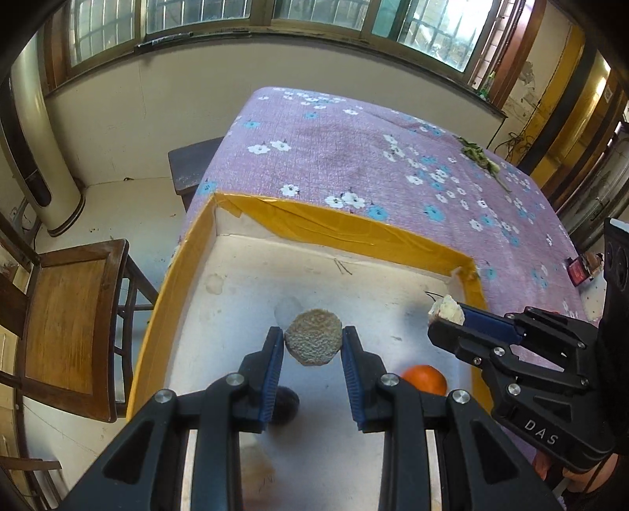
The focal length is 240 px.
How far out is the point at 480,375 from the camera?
0.479 ft

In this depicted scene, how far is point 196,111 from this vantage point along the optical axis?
90.6 centimetres

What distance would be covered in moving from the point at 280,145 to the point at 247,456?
1.049ft

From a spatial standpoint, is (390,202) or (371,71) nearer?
(390,202)

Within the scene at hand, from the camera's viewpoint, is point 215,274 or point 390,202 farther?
point 390,202

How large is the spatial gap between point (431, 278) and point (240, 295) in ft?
0.565

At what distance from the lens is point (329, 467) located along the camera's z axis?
4.57 inches

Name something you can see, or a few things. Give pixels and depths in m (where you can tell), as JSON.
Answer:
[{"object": "yellow-rimmed tray", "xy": [346, 230], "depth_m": 0.180}, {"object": "wooden chair", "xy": [67, 318]}, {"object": "round rough greenish-grey fruit", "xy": [313, 341], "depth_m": 0.112}]

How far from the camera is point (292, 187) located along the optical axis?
0.243m

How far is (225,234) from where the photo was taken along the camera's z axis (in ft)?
0.602

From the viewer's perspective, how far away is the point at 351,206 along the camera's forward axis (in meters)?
0.242

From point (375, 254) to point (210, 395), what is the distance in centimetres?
16.5

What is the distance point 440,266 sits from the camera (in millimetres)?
199

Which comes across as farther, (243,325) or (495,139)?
(495,139)

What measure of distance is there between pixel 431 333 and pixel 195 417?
133mm

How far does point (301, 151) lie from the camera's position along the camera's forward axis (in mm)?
281

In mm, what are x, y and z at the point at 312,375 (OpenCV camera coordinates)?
(1, 68, 147)

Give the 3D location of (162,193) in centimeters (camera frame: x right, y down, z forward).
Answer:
(-87.5, -45.4, 118.3)
